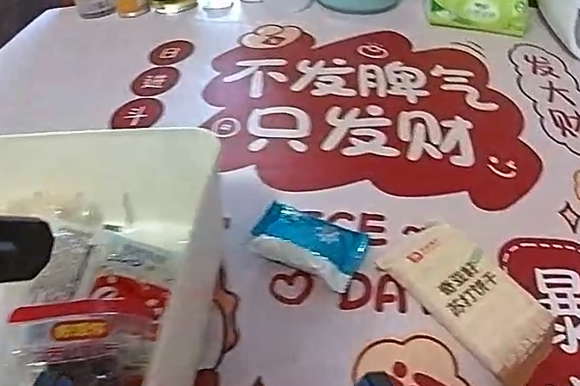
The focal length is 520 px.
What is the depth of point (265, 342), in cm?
32.0
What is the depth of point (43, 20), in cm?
76.1
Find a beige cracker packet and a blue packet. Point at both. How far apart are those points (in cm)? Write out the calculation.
Beige cracker packet: pixel (445, 269), depth ≈ 31.8 cm
Blue packet: pixel (288, 235), depth ≈ 35.0 cm
Offset in the image plane ≈ 10.4 cm
Depth offset = 35.0 - 31.8 = 3.2 cm
Total distance = √(offset in the image plane² + depth offset²) = √(10.4² + 3.2²) = 10.9 cm
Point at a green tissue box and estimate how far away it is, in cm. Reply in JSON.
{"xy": [468, 0], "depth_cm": 52.9}
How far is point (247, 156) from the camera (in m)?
0.444
